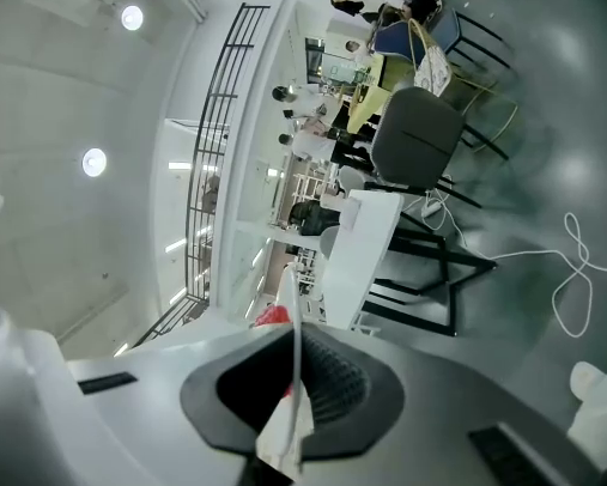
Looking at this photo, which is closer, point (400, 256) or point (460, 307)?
point (460, 307)

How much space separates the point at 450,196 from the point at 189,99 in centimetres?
517.0

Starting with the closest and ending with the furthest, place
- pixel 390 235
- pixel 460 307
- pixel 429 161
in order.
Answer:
pixel 390 235, pixel 429 161, pixel 460 307

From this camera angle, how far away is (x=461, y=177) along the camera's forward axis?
3.367 ft

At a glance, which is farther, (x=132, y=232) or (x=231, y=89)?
(x=132, y=232)

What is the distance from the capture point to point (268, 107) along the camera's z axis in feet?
10.980

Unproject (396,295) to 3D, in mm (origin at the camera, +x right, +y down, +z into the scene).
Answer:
(870, 490, 1567)

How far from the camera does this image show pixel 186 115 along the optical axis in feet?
10.467

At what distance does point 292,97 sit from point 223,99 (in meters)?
2.246

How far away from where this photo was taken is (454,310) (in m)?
0.884

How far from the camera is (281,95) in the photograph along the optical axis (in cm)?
187.3

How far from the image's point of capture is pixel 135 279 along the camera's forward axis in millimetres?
3949

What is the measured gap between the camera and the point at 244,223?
3672mm

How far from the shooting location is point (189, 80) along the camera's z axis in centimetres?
288.6

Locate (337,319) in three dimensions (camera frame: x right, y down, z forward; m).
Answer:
(0.157, 0.354, 0.807)

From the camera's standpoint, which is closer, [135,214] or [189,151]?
[135,214]

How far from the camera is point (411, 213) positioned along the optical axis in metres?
1.648

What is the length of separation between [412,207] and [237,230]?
339.7 centimetres

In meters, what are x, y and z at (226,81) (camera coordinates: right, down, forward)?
(-1.640, -3.474, 2.894)

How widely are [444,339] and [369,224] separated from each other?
92.7 cm

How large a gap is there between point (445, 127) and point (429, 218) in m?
0.943

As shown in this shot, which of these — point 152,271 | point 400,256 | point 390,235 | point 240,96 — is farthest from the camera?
point 152,271

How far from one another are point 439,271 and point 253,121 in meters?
3.752
